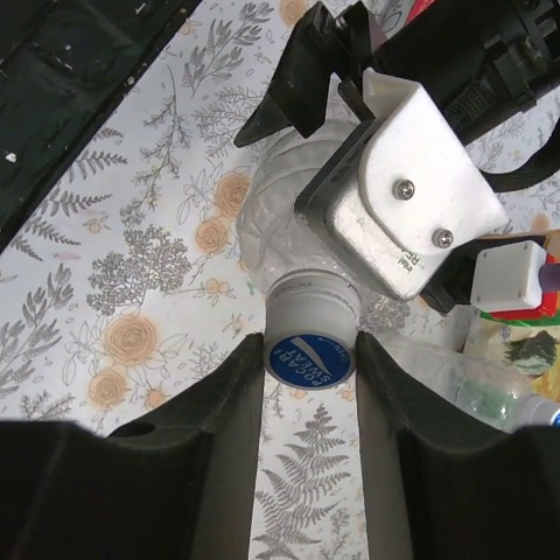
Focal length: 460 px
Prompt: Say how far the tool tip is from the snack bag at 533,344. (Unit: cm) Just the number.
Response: 37.0

